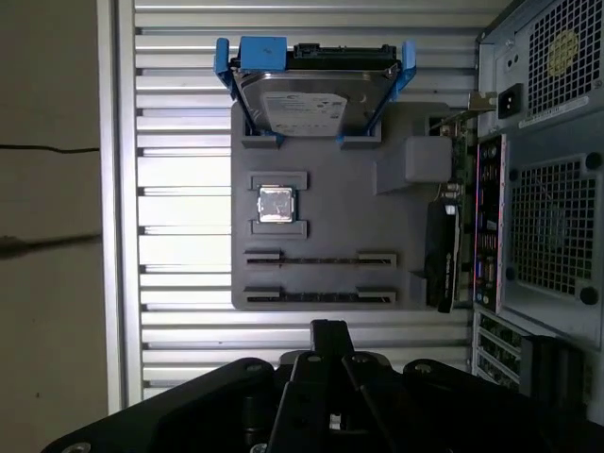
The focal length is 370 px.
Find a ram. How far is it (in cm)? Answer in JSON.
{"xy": [321, 297], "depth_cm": 36.8}
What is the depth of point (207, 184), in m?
0.37
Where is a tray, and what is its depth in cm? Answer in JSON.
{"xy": [330, 170], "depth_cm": 36.5}
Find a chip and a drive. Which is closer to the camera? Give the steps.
Chip: at (276, 204), depth ≈ 35.5 cm
Drive: at (311, 94), depth ≈ 24.8 cm
Depths: 24.8 < 35.5
Answer: drive
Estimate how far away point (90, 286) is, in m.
1.17
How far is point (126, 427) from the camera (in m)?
0.08
